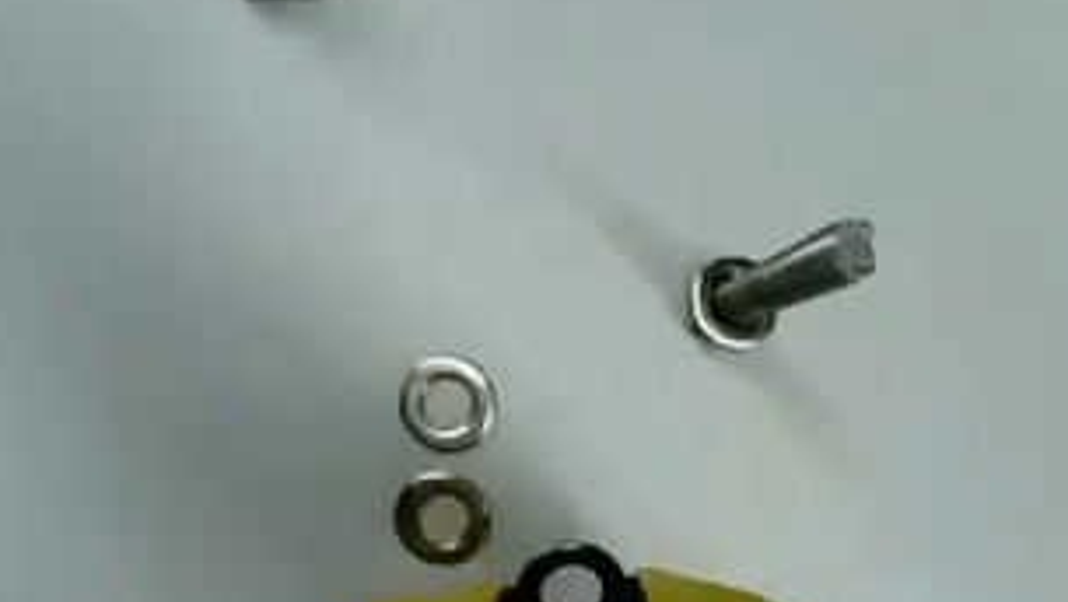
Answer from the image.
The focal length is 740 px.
the small washer seen at 449,369 depth estimate: 15 cm
the small washer seen at 449,369_width: 2 cm
